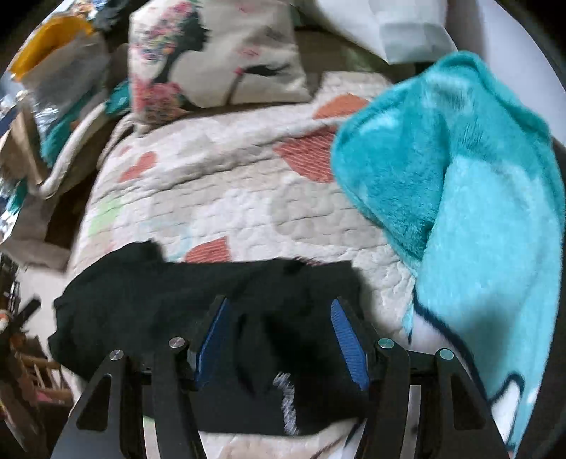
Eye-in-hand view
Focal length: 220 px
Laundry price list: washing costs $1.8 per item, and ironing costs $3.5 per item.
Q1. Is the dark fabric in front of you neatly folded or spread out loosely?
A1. It is spread out loosely, with wrinkles in it.

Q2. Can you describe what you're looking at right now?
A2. I see a seat or bed covered with a pale patterned quilt, with a dark piece of fabric lying on it, a floral cushion at the back, a fluffy turquoise blanket on the right, and gripper fingers at the bottom edge.

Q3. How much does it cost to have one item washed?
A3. Washing one item costs $1.8.

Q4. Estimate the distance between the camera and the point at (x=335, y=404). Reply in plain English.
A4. Roughly 13.7 cm.

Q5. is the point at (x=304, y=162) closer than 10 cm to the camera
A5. no

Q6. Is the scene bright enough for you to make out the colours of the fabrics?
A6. Yes, there is enough light to make out the colours of the fabrics.

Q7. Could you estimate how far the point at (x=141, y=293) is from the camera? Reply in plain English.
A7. Looks like 20.4 cm.

